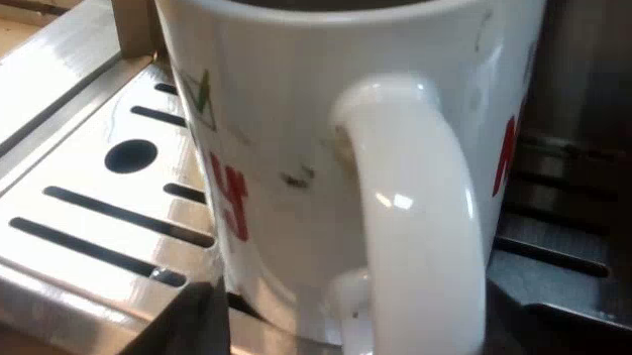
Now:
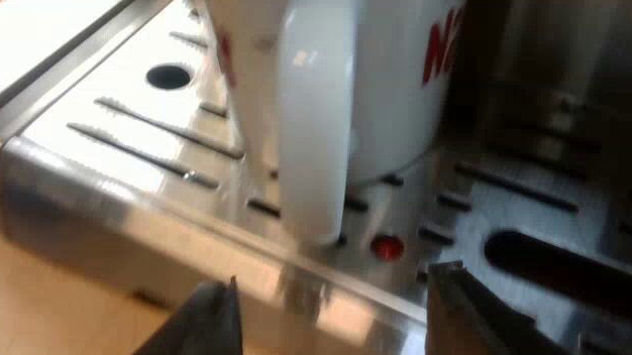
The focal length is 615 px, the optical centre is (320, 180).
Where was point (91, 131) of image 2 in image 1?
[37, 227]
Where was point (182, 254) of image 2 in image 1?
out of view
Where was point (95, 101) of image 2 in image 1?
[44, 191]
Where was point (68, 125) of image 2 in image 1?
[11, 223]
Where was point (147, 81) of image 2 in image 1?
[107, 164]
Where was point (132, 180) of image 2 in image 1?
[84, 281]
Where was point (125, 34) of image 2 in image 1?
[85, 114]
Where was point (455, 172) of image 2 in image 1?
hidden
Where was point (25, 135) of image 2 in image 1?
out of view
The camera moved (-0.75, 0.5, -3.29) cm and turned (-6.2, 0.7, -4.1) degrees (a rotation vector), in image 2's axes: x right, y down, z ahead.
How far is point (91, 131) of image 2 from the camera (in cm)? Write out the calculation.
In image 1: (37, 227)
Lens distortion: small
With the camera's turn undone = (37, 227) rotated by (6.2, -0.7, 4.1) degrees = (28, 140)
Shift in x = 28 - 91 = -63 px
Pixels from centre = 28 - 320 = -292 px
Depth = (focal length · move right - pixels from centre · move ahead) / shift = (615 · (-0.75) - (-292) · (-3.29)) / (-63) = (-461.25 - 960.68) / (-63) = -1421.93 / (-63) = 22.6 cm
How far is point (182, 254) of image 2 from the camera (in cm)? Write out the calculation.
In image 1: out of view, so can't triangulate
Depth by eye ≈ 20.4 cm
